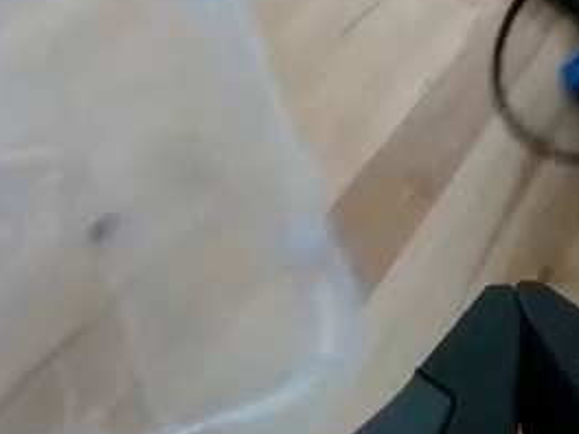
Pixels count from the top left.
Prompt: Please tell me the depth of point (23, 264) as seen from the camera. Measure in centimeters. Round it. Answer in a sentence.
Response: Seen from the camera, point (23, 264) lies at a depth of 32 cm.

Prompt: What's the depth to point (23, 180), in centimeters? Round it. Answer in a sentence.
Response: From the lens, point (23, 180) is about 34 cm away.

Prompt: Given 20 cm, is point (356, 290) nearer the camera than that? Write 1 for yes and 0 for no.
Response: 0

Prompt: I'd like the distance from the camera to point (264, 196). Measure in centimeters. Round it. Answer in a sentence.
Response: Looking through the camera, point (264, 196) is about 37 cm away.

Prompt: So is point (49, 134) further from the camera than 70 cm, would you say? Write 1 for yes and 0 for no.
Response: 0

